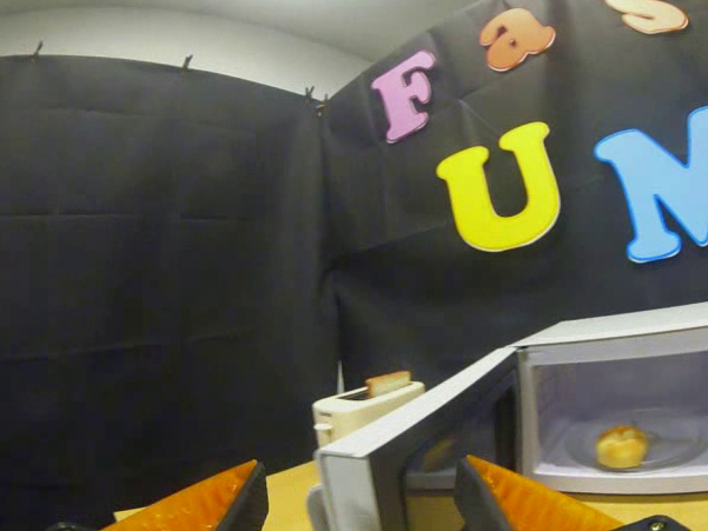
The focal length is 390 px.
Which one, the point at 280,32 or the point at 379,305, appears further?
the point at 280,32

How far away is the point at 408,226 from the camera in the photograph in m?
1.005

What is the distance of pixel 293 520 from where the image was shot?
16.60 inches

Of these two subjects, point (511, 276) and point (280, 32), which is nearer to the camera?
point (511, 276)

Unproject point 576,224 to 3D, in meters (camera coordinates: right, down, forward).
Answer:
(0.441, -0.108, 0.677)

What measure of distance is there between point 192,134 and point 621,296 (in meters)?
1.159

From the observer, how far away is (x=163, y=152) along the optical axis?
3.068ft

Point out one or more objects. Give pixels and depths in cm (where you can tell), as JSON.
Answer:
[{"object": "food", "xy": [622, 446], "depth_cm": 33.1}, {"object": "toaster", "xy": [362, 407], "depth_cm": 56.1}, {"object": "glass plate", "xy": [686, 451]}]

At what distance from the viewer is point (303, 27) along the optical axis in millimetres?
1884

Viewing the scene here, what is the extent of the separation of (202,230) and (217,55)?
1.251 m

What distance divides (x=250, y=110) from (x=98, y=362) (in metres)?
0.960

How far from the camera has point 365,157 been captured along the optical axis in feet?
3.718

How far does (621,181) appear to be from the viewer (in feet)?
1.965

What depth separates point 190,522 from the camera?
8.1cm

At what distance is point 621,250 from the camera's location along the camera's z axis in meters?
0.602

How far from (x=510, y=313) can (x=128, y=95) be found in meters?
1.239

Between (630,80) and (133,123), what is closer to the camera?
(630,80)

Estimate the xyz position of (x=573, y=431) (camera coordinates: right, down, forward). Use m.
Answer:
(0.338, 0.280, 0.468)
